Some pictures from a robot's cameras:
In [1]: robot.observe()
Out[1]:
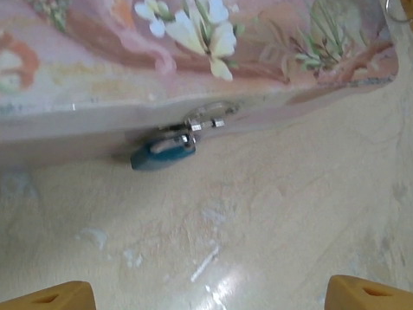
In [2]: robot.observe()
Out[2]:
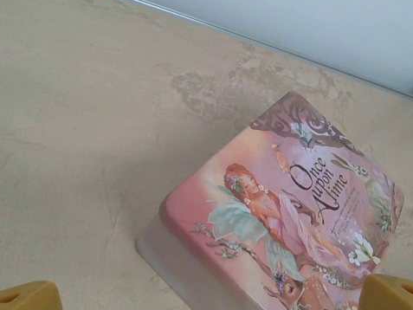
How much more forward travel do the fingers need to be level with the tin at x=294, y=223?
About 0.167 m.
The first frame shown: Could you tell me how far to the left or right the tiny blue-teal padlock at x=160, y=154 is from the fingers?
Left by 0.020 m.
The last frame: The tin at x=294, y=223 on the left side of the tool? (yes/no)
No.
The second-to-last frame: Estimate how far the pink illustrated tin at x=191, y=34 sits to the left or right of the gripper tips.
Left by 0.005 m.
